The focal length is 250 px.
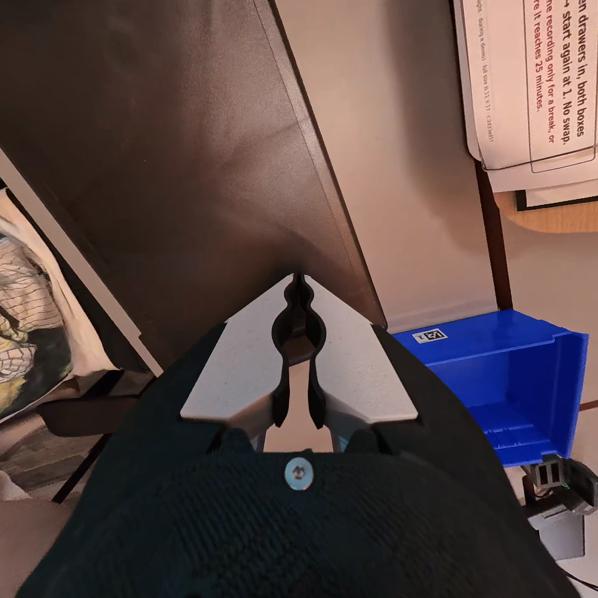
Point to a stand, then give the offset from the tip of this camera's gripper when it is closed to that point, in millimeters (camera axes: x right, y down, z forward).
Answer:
(531,90), offset (169, -137, 30)

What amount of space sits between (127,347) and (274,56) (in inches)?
21.36

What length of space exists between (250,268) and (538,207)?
258 mm

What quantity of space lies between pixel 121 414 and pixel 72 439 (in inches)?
65.65

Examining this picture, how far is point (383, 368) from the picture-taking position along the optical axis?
0.252 feet

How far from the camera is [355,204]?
1.108 feet

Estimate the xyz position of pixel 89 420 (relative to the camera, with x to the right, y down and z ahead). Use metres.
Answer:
(-0.454, 0.262, 0.543)

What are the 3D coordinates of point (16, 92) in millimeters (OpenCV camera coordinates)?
(-139, -101, 123)

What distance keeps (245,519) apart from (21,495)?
2.349 feet

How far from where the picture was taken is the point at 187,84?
0.120 m

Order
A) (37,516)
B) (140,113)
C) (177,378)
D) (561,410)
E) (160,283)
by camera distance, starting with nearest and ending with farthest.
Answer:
(177,378) → (140,113) → (160,283) → (37,516) → (561,410)

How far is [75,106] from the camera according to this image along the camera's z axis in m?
0.125

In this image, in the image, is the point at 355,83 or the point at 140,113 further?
the point at 355,83

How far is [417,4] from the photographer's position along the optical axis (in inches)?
10.30

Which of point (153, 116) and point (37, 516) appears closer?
point (153, 116)

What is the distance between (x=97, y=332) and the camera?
1.571 feet

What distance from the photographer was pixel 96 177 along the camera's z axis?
0.449 feet

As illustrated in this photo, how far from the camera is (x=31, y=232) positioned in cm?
42.5
